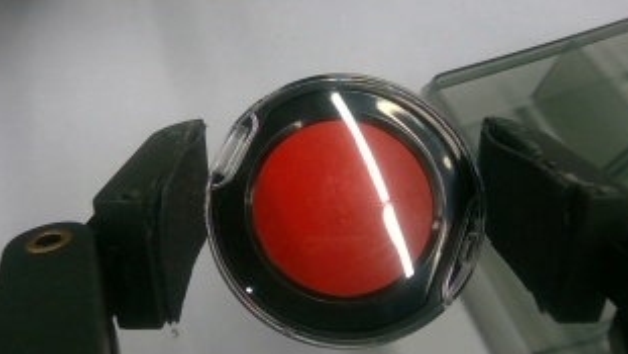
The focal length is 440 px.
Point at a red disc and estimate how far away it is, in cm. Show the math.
Position in the image: (342, 197)
Edge pixels: (253, 209), (433, 209)
Apparent size = 433 - 253 = 180 px
Real size: about 3.5 cm
Depth = focal length * real size / apparent size = 440 * 3.5 / 180 = 8.6 cm
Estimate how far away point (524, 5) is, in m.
0.241
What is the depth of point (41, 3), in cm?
23.7
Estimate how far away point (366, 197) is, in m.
0.086
